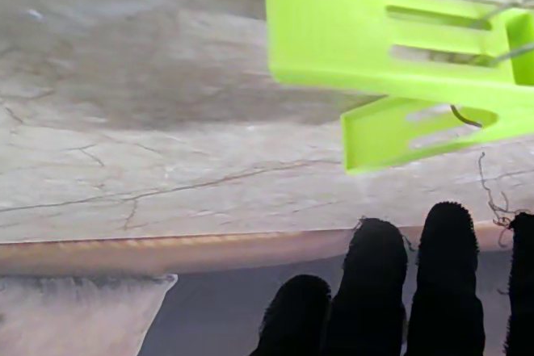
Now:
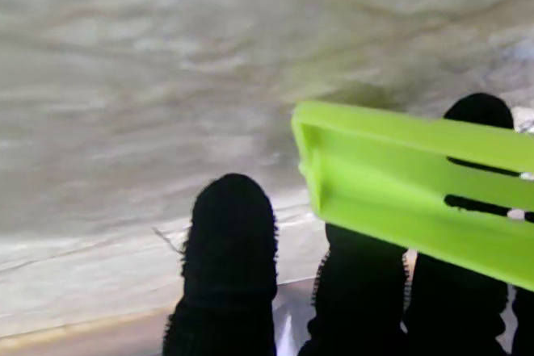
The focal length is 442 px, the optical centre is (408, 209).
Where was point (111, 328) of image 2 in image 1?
[249, 243]
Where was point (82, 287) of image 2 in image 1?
[261, 199]
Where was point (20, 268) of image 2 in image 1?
[252, 175]
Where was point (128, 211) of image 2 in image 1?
[329, 144]
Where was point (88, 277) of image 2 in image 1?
[271, 190]
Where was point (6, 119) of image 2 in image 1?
[325, 96]
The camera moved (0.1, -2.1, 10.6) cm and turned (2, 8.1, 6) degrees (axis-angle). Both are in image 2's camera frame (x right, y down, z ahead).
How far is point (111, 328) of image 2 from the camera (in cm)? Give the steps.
In image 1: (249, 243)
Lens distortion: small
Without the rotation = (249, 243) rotated by (-2, -8.1, -6) degrees = (179, 282)
Parallax in x = 179 − 111 = 68 px
Pixels from centre = 179 − 408 = -229 px
Depth = (focal length × move right − pixels from centre × move ahead) ÷ parallax = (442 × 0.1 − (-229) × 10.6) ÷ 68 = (44.2 − (-2427.4)) ÷ 68 = 2471.6 ÷ 68 = 36.3 cm
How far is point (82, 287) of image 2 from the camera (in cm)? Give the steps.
In image 1: (261, 199)
Lens distortion: small
Without the rotation = (261, 199) rotated by (-2, -8.1, -6) degrees = (188, 234)
Parallax in x = 188 − 82 = 106 px
Pixels from centre = 188 − 408 = -220 px
Depth = (focal length × move right − pixels from centre × move ahead) ÷ parallax = (442 × 0.1 − (-220) × 10.6) ÷ 106 = (44.2 − (-2332)) ÷ 106 = 2376.2 ÷ 106 = 22.4 cm
